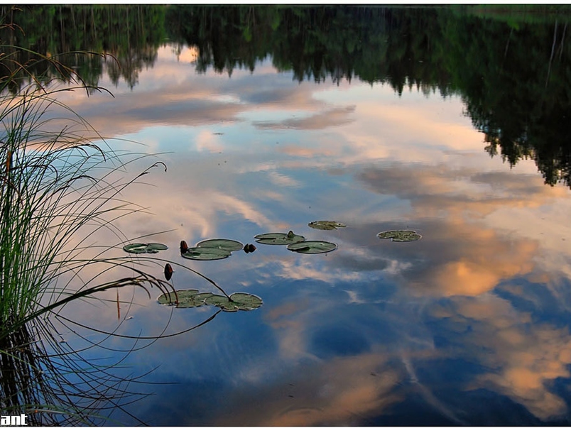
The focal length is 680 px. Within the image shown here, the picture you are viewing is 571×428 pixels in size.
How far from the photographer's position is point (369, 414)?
3.06 m

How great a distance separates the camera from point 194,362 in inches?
139

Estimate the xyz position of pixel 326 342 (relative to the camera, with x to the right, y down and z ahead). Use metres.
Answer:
(0.22, 0.71, 3.74)

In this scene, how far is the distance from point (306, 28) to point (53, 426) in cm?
3164

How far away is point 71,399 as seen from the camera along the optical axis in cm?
310

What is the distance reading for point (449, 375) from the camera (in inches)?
134

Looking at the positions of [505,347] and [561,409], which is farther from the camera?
[505,347]

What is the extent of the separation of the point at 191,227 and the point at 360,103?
7.87 metres

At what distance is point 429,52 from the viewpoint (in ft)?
75.4

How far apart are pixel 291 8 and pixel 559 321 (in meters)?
36.8

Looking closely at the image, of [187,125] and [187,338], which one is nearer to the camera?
[187,338]

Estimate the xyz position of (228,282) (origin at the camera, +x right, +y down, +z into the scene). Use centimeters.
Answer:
(-38, 45, 445)

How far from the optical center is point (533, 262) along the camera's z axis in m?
4.94

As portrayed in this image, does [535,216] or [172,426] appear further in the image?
[535,216]

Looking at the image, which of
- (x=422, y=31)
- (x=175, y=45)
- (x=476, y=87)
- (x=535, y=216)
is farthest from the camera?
(x=422, y=31)

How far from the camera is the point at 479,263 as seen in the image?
16.2 feet

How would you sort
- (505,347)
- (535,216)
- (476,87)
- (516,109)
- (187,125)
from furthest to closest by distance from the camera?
1. (476,87)
2. (516,109)
3. (187,125)
4. (535,216)
5. (505,347)

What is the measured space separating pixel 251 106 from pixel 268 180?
17.7ft

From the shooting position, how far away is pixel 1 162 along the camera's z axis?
3308mm

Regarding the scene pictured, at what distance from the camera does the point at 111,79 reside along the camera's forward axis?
15.1 m

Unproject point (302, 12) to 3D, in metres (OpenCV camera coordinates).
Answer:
(0.92, -10.70, 36.05)

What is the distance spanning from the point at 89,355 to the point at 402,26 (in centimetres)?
3226

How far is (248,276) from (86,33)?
72.7 ft
